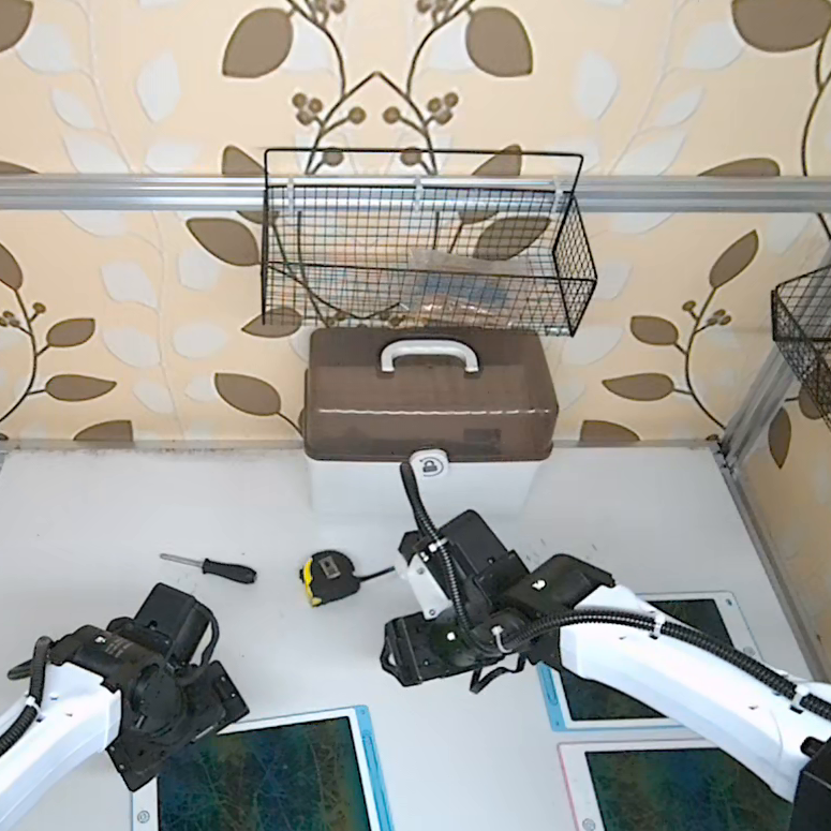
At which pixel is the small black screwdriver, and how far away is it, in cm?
(211, 567), 107.3 cm
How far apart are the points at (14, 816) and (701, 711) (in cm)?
44.9
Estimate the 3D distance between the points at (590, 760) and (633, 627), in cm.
41.5
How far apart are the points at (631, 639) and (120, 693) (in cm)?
36.7
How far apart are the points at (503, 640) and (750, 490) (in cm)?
84.5
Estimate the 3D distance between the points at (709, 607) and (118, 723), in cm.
81.2
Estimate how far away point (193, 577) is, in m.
1.075
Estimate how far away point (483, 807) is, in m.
0.883
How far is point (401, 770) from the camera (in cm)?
89.9
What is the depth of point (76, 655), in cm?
60.1
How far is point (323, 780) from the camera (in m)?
0.898
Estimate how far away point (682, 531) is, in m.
1.148
